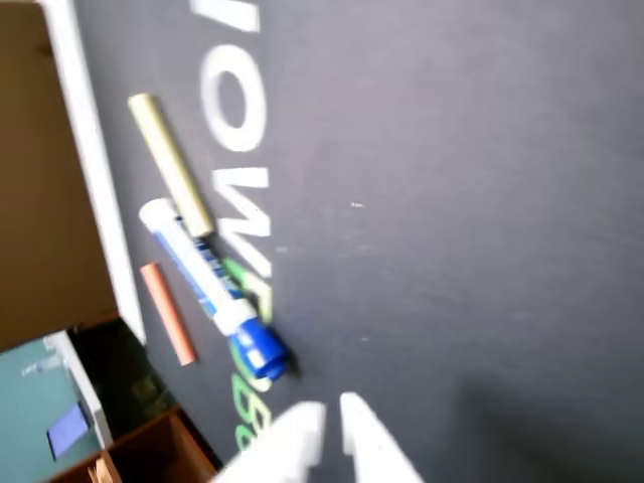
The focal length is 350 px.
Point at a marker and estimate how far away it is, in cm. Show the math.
Position in the image: (222, 301)
Endpoints: (199, 300), (229, 277)
Size in pixels = sqrt((229 - 199)^2 + (300 - 277)^2) = 38 px
True size ≈ 1.9 cm
Distance from the camera = focal length * true size / size in pixels = 350 * 1.9 / 38 = 17.5 cm
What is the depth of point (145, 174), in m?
0.235
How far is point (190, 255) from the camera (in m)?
0.182
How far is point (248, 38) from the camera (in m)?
0.121
